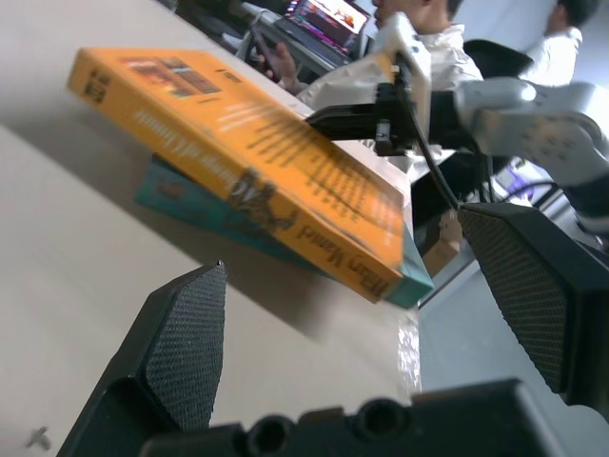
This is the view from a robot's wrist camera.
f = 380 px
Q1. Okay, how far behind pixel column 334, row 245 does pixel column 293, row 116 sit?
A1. 11.0 centimeters

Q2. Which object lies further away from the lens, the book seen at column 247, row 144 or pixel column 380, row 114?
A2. Pixel column 380, row 114

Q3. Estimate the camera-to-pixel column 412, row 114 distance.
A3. 30.6 centimeters

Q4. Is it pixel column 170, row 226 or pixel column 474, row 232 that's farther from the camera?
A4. Pixel column 170, row 226

